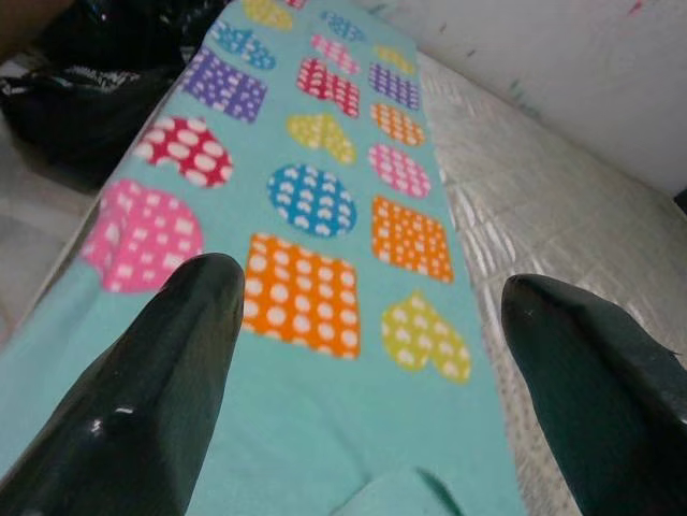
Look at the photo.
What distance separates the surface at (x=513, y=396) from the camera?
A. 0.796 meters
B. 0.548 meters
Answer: B.
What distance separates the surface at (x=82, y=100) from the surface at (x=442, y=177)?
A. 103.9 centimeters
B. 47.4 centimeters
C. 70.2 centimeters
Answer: C.
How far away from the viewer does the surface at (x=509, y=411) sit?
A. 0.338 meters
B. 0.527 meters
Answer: B.
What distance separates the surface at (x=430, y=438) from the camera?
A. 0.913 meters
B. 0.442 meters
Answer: B.
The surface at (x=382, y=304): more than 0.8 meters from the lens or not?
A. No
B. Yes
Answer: A.
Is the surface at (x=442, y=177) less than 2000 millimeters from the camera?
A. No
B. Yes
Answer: B.
